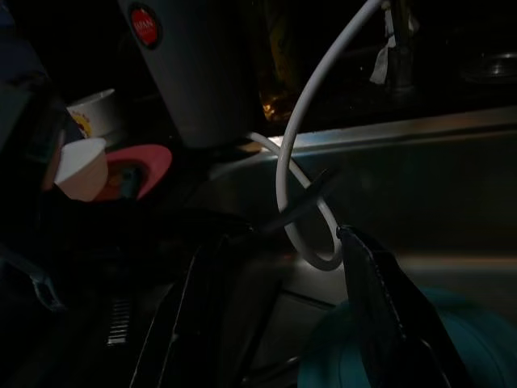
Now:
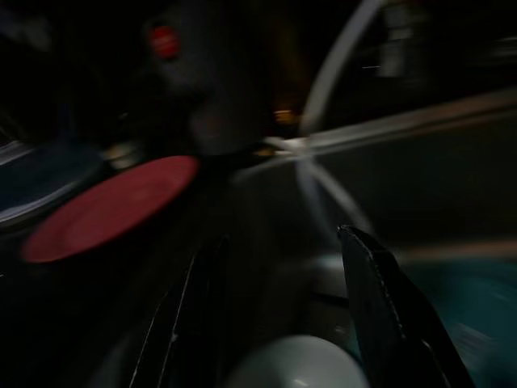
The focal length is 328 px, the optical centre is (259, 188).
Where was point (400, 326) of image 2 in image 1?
on the gripper
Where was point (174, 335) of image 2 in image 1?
on the gripper
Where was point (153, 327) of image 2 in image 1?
on the gripper
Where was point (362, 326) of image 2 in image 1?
on the gripper
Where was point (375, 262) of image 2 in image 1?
on the gripper
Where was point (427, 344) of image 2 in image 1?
on the gripper
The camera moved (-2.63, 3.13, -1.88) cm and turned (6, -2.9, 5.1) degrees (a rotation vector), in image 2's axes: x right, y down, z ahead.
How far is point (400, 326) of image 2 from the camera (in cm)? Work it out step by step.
In image 1: it moves with the camera, so can't triangulate
Estimated depth ≈ 6.7 cm
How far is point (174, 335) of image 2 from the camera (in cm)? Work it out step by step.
In image 1: it moves with the camera, so can't triangulate
Estimated depth ≈ 6.7 cm
